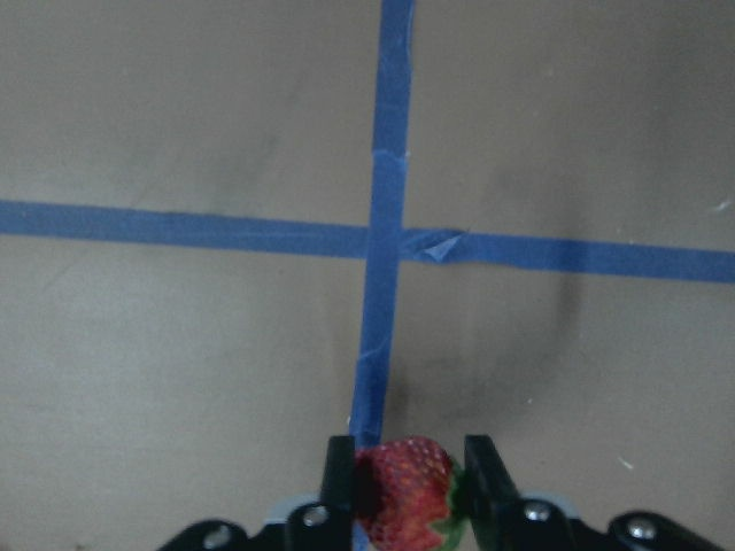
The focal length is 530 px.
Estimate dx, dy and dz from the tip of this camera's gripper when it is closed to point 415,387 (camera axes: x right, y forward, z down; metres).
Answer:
(0.003, 0.012, -0.022)

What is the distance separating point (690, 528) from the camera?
0.186m

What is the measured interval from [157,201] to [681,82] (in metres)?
0.159

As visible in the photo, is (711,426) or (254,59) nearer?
(254,59)

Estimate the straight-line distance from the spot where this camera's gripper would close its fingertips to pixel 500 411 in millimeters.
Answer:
37

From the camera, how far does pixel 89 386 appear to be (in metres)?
0.168

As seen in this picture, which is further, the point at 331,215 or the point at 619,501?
the point at 619,501

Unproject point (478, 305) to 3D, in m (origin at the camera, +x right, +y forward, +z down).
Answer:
(0.034, 0.168, 0.009)

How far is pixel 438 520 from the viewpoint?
0.456 feet

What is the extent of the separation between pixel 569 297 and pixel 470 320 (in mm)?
32

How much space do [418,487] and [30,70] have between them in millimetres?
158

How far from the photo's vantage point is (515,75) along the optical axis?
0.155 m

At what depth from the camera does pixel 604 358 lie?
0.566ft

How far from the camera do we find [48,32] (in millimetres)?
148

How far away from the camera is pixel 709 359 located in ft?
0.570

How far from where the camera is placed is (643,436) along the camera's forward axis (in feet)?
0.584

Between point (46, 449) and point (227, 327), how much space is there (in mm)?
72

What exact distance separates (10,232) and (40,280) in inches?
0.65

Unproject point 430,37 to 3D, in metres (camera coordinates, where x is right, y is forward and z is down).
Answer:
(0.017, 0.152, -0.069)

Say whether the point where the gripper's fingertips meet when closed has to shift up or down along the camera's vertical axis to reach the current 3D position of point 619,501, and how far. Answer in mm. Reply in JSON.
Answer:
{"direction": "down", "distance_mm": 19}

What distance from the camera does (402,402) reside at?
173 mm

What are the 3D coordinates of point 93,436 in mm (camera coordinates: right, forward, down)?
(-89, 171, 51)

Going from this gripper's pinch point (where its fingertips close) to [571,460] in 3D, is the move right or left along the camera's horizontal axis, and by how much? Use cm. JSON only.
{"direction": "right", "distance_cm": 5.6}

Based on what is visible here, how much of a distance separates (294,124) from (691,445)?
0.549 feet
